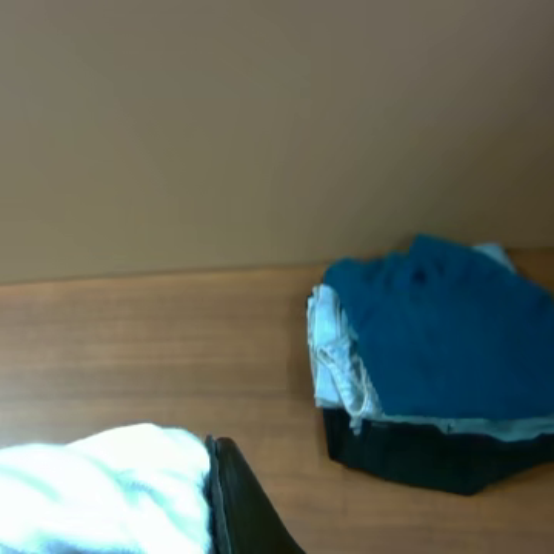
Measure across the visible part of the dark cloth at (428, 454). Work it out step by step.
True size ≈ 21.5 cm
Edge pixels: (328, 445), (537, 465)
Size in pixels = sqrt((537 - 328)^2 + (465 - 445)^2) = 210 px
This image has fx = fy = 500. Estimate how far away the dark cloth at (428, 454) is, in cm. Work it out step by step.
Distance from the camera = focal length * true size / size in pixels = 500 * 21.5 / 210 = 51.2 cm
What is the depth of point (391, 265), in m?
0.66
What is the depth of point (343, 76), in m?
0.55
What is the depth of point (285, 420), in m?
0.61
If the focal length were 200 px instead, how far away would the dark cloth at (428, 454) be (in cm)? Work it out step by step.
Distance from the camera = focal length * true size / size in pixels = 200 * 21.5 / 210 = 20.5 cm
